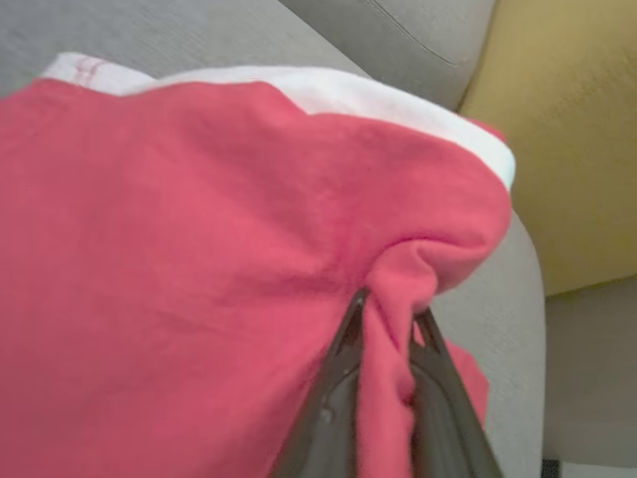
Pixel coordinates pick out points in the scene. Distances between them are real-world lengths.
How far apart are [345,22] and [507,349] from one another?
355 mm

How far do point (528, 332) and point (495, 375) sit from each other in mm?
81

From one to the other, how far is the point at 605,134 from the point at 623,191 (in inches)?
2.85

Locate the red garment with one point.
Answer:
[116, 267]

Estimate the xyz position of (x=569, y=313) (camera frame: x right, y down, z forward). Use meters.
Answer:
(0.377, 0.111, 0.522)

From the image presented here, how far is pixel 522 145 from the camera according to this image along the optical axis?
0.38 meters

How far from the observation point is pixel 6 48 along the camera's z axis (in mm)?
183

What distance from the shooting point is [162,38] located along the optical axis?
229mm

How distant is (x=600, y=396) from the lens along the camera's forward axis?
1.430ft

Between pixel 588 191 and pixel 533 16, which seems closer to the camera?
pixel 588 191

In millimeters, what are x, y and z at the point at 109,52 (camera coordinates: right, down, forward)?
(-99, -90, 208)

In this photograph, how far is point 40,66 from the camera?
7.36 inches

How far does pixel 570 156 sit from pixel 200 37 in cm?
33.9

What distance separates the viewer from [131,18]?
0.23 metres

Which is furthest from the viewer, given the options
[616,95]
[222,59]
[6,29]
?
[616,95]

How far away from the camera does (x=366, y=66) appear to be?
42.7cm

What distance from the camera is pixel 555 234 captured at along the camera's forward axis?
431 mm

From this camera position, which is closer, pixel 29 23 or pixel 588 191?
pixel 29 23
